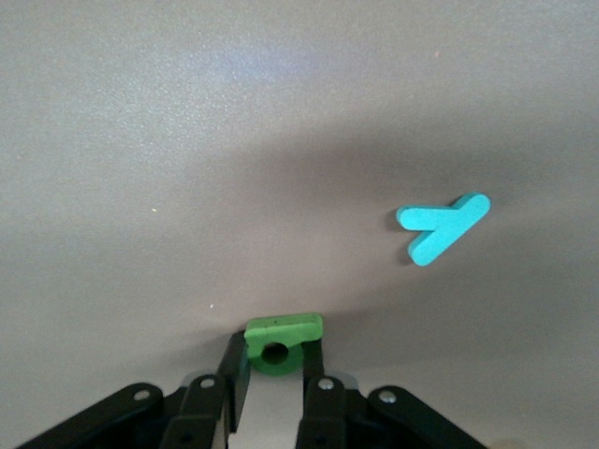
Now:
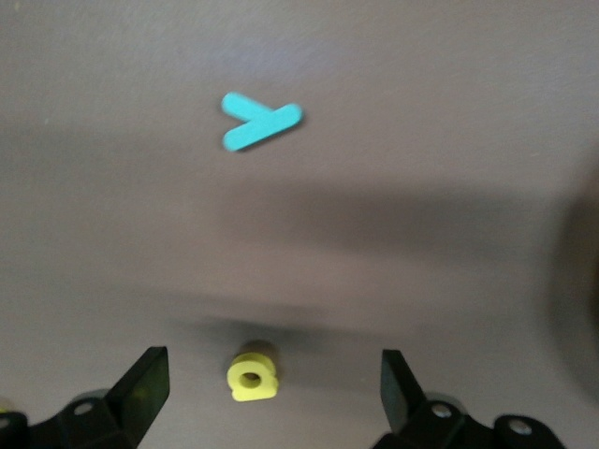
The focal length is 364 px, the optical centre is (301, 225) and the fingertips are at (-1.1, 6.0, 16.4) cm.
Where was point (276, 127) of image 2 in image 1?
[466, 225]
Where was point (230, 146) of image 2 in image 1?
[421, 262]
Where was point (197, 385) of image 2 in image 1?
out of view
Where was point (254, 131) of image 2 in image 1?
[441, 239]
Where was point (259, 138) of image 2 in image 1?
[450, 244]
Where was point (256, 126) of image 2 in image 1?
[443, 233]
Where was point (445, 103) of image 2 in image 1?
out of view
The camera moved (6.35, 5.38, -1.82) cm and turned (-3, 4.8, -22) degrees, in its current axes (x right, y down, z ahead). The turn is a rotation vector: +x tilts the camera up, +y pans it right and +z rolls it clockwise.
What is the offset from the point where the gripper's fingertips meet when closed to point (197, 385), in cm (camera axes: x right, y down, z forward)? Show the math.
In image 1: out of view, so can't triangulate
Depth ~ 20.2 cm
Right of the camera ~ -5.9 cm
Down from the camera ~ 9.0 cm
From the fingertips = (right, down, depth) - fingertips = (-5.9, 9.0, 20.2) - (-1.1, 6.0, 16.4) = (-4.8, 3.0, 3.8) cm
Would the fingertips close on that exact spot? no
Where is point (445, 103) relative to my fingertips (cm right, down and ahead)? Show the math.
In image 1: out of view, so can't triangulate
Depth ~ 15.4 cm
Right of the camera = (x - centre x) * depth / focal length = (445 - 301) * 15.4 / 364 = 6.1 cm
Down from the camera = (y - centre y) * depth / focal length = (103 - 225) * 15.4 / 364 = -5.2 cm
From the fingertips = (right, down, depth) - fingertips = (6.1, -5.2, 15.4) - (-1.1, 6.0, 16.4) = (7.2, -11.2, -1.0) cm
Would the fingertips close on that exact spot? no
